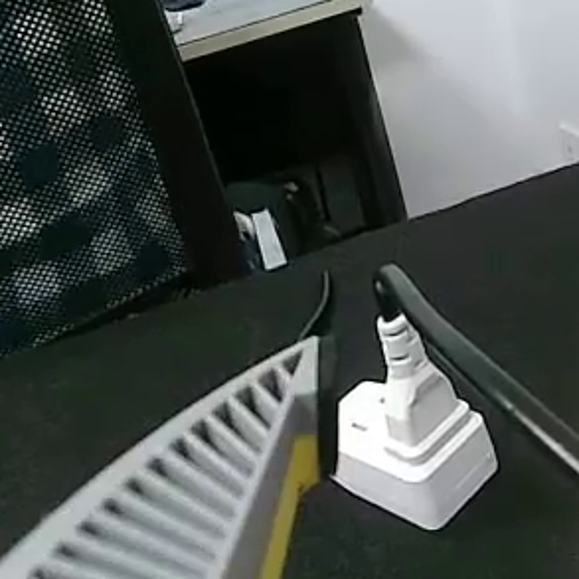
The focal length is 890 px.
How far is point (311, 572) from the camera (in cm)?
22.9
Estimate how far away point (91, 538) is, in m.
0.09
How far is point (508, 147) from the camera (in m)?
1.73
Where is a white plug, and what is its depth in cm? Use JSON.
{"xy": [413, 445], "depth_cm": 22.4}
